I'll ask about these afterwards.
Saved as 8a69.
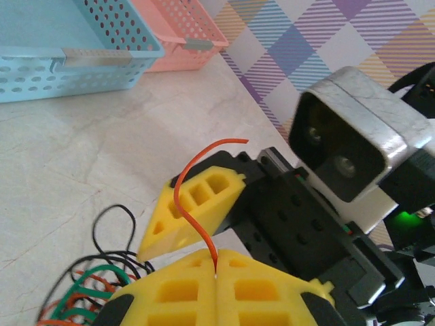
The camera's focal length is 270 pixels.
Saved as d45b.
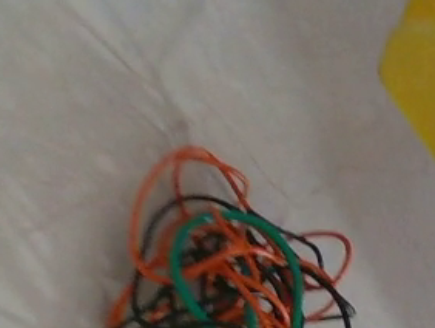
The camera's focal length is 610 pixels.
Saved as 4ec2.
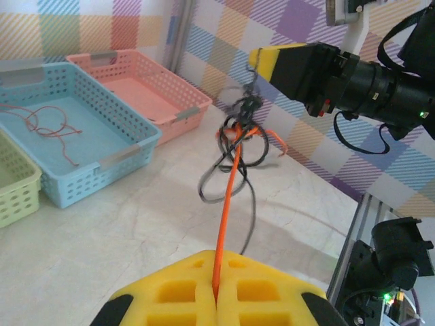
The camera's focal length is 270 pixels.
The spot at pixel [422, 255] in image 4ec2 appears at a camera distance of 37.5 cm.
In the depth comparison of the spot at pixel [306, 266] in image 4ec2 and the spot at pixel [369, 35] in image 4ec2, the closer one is the spot at pixel [306, 266] in image 4ec2.
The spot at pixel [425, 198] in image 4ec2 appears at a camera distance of 66.0 cm.
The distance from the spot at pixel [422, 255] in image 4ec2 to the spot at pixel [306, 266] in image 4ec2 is 17.5 cm.
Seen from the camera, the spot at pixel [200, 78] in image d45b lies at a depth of 21.0 cm.
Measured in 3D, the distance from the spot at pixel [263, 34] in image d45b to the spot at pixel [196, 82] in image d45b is 3.8 cm.
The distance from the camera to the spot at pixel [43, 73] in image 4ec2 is 54.0 cm.
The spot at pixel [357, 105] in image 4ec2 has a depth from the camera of 28.8 cm.
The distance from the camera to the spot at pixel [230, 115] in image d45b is 21.6 cm.
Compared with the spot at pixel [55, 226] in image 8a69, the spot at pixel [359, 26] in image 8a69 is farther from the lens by 32.6 cm.
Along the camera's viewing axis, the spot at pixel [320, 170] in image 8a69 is 11.0 cm out.
